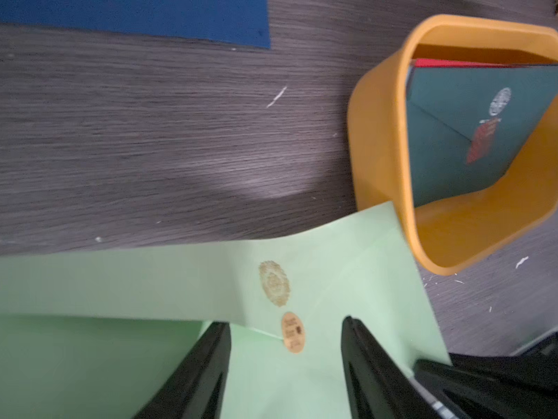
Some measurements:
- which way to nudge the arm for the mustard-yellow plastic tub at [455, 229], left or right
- Right
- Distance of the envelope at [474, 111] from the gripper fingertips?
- 0.215 metres
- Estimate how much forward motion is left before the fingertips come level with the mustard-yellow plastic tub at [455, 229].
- 0.124 metres
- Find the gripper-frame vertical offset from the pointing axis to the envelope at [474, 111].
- Up 0.065 metres
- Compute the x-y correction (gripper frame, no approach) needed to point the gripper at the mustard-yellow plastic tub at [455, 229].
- Right 0.166 metres, down 0.033 metres
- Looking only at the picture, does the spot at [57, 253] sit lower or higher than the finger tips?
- Higher
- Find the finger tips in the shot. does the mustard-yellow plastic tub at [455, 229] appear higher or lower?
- Higher
